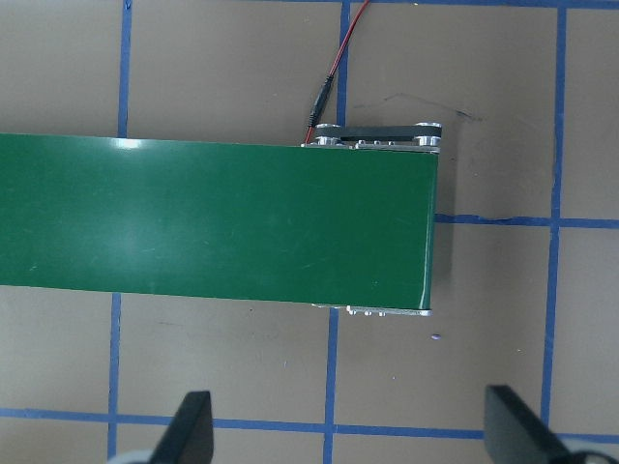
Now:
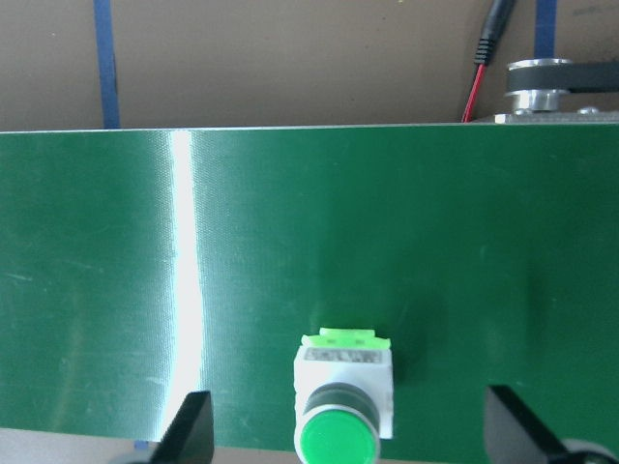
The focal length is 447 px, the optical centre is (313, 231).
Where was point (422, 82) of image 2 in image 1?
[284, 133]
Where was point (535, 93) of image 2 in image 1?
[326, 138]
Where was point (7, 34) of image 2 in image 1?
[69, 91]
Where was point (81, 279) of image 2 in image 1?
[107, 207]
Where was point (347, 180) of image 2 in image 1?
[237, 166]
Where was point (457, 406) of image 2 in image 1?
[282, 272]
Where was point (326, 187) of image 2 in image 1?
[227, 169]
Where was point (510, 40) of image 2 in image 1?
[324, 117]
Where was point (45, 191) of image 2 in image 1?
[95, 164]
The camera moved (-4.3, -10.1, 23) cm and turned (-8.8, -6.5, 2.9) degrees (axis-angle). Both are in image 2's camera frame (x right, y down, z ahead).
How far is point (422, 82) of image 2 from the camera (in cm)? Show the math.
Match in image 1: (284, 133)
Lens distortion: small
With the camera's turn undone = (284, 133) rotated by (8.8, 6.5, -2.9) degrees = (328, 59)
Parallax in x = 328 - 422 = -94 px
Pixels from centre = 328 - 313 = 15 px
Depth = (focal length * move right - pixels from centre * move ahead) / parallax = (447 * (-4.3) - 15 * 23) / (-94) = (-1922.1 - 345) / (-94) = -2267.1 / (-94) = 24.1 cm
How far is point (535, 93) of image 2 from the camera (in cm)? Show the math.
Match in image 1: (326, 138)
Lens distortion: small
With the camera's turn undone = (326, 138) rotated by (8.8, 6.5, -2.9) degrees = (372, 60)
Parallax in x = 372 - 535 = -163 px
Pixels from centre = 372 - 313 = 59 px
Depth = (focal length * move right - pixels from centre * move ahead) / parallax = (447 * (-4.3) - 59 * 23) / (-163) = (-1922.1 - 1357) / (-163) = -3279.1 / (-163) = 20.1 cm
